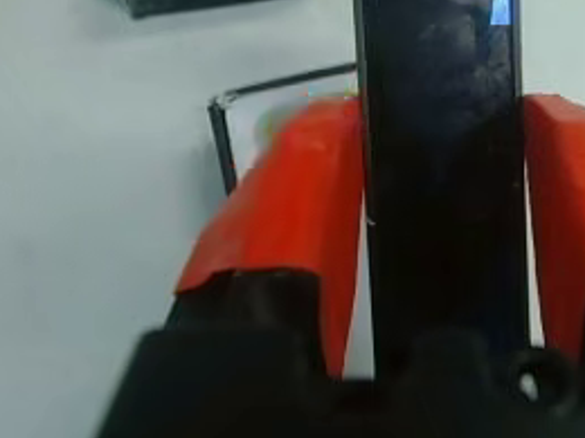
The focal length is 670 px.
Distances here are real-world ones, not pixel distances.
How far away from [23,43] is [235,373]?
17.8 cm

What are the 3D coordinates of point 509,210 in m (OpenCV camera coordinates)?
(0.038, -0.001, 0.114)

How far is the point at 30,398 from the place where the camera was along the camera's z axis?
0.179 meters

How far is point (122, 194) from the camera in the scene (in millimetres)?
192

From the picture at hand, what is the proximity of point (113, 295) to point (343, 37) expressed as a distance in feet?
0.308

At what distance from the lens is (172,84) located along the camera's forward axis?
0.200m

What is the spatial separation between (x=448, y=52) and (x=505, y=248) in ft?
0.118

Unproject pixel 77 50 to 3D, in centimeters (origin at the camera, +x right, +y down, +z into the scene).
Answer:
(-6.0, -4.9, 20.7)

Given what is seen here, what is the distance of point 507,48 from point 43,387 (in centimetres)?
13.6

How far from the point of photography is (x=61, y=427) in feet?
0.578

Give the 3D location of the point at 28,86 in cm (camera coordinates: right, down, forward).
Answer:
(-7.2, -3.8, 20.6)

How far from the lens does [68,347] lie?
0.182 m

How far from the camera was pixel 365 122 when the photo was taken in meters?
0.115

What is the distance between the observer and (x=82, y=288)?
0.609 feet

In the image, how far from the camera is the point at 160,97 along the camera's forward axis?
0.199 m

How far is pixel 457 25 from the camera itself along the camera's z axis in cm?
11.0

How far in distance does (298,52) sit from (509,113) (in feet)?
0.320
